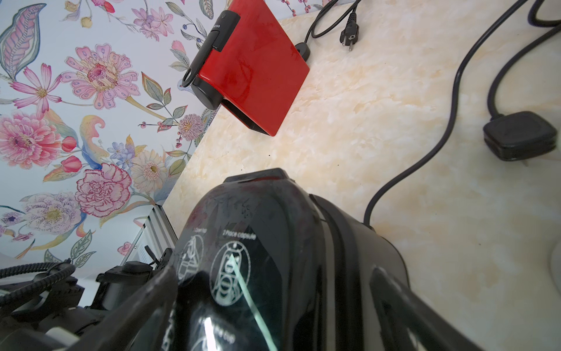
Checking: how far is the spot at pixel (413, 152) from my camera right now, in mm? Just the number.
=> 274
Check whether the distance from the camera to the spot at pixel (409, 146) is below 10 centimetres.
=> nope
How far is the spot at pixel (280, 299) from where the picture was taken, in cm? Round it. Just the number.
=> 7
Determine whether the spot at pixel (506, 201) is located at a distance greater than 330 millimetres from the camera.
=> nope
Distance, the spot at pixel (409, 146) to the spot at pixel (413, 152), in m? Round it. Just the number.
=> 0.01
